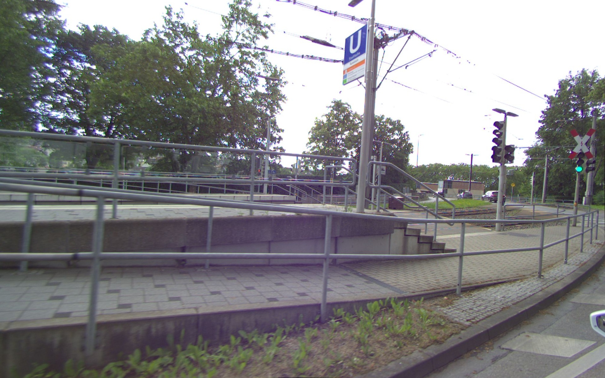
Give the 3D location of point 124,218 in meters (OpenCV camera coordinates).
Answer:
(-2.26, 0.33, 3.88)

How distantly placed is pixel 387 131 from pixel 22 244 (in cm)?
4002

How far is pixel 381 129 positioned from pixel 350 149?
22.0 ft

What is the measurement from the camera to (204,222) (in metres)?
3.98

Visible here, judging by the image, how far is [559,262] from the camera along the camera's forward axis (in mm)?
6043

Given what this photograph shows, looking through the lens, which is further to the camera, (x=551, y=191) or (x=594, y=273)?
(x=551, y=191)

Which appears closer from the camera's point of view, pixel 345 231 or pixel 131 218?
pixel 131 218

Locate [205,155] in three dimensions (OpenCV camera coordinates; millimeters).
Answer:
(-10273, -3538, 32247)

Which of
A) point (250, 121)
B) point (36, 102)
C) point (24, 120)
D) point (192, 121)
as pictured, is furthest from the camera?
point (36, 102)

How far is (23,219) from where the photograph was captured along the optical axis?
361cm

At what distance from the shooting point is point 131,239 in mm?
3619

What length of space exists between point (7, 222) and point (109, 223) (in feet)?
3.08

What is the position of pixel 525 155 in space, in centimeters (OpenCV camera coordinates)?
(4124, -652, 5793)

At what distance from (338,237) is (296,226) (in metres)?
0.90

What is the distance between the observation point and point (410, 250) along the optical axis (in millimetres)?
6031

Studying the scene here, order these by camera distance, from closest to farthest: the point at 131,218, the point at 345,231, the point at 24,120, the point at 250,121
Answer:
1. the point at 131,218
2. the point at 345,231
3. the point at 250,121
4. the point at 24,120

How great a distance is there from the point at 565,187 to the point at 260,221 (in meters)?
67.0

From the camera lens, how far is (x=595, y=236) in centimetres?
948

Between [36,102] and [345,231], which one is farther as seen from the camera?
[36,102]

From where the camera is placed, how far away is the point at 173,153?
3324 cm

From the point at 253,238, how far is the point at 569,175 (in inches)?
2709

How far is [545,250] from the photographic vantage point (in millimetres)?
7179

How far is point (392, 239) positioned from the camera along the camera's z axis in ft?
19.0
